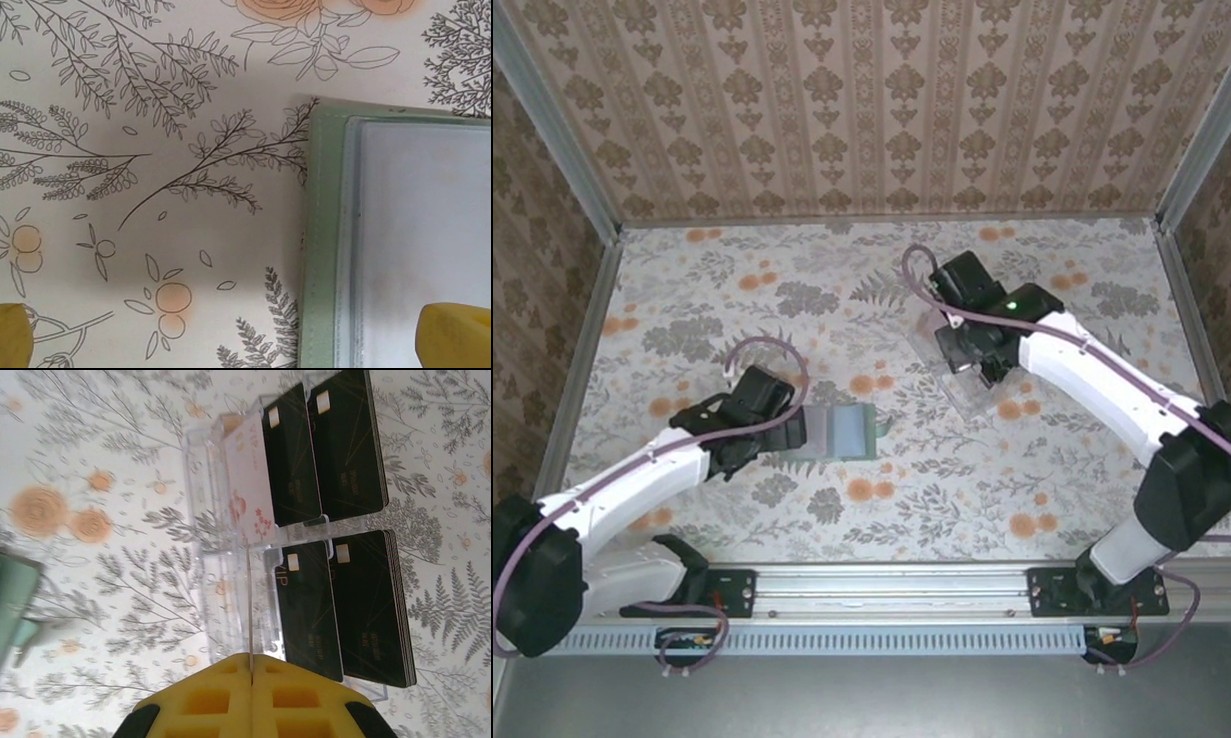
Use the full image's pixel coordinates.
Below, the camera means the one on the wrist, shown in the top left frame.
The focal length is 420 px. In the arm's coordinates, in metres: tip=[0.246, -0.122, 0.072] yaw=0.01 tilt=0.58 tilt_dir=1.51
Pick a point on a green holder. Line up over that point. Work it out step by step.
Green holder: at (434, 252)
Going straight down, the gripper lands at: (231, 280)
Error right in the image: about 0.070 m
Error up in the image: about 0.009 m
Image right, in the arm's axes = (cos(yaw), sin(yaw)) = (cos(0.01), sin(0.01)) = (1.000, 0.010)
Image up, in the arm's axes = (-sin(yaw), cos(yaw)) = (-0.010, 1.000)
Move = error right * image right + error up * image up = 0.070 * (1.000, 0.010) + 0.009 * (-0.010, 1.000) = (0.070, 0.010) m
Goal = tip + move = (0.246, -0.122) + (0.070, 0.010) = (0.316, -0.112) m
Length of the move = sqrt(0.070^2 + 0.010^2) = 0.071 m
Lined up to begin with (within 0.02 m)? 0.071 >= 0.02, so no
